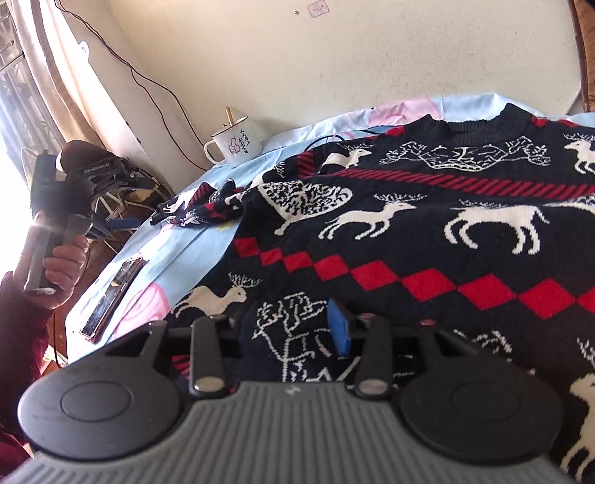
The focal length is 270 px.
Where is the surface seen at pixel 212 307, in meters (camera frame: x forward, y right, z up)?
(0.215, -0.063, -0.055)

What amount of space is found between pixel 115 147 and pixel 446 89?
967 mm

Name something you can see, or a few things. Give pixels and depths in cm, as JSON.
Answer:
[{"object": "dark phone", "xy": [113, 298], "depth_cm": 34.4}, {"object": "light blue sheet", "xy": [186, 246], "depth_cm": 35.4}, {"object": "small black knit sweater", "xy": [428, 209], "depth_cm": 16.5}]

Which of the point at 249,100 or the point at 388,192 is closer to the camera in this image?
the point at 388,192

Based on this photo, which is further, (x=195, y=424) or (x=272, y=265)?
(x=272, y=265)

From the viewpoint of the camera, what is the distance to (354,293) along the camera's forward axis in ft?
0.51

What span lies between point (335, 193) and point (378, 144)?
111 millimetres

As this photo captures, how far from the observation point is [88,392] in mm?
43

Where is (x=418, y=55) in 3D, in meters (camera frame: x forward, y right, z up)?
(0.284, 0.176, 0.250)

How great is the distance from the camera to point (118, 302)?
0.34 metres

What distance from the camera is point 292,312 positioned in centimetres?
17.2

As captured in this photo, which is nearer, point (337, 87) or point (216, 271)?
point (216, 271)

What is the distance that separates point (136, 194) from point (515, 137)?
0.81 m

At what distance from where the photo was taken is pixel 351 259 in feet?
0.57

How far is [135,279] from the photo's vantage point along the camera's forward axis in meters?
0.37

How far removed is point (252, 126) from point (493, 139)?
48.3cm

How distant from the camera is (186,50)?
0.50 m

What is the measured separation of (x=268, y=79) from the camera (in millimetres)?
466
